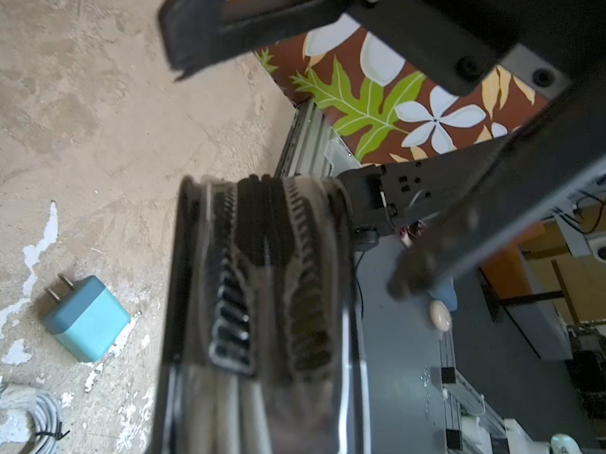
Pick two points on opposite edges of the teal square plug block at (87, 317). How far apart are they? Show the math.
True span ≈ 4.8 cm
Opposite edges: (64, 297), (114, 341)
Span in the image = sqrt((114 - 64)^2 + (341 - 297)^2) = 67 px
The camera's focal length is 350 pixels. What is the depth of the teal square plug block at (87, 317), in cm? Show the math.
Distance = focal length * true span / span in the image = 350 * 4.8 / 67 = 25.1 cm
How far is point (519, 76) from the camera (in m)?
0.102
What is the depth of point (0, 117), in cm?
27.9
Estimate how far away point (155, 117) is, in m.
0.396
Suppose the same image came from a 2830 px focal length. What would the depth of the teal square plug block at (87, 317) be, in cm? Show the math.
Distance = focal length * true span / span in the image = 2830 * 4.8 / 67 = 202.7 cm
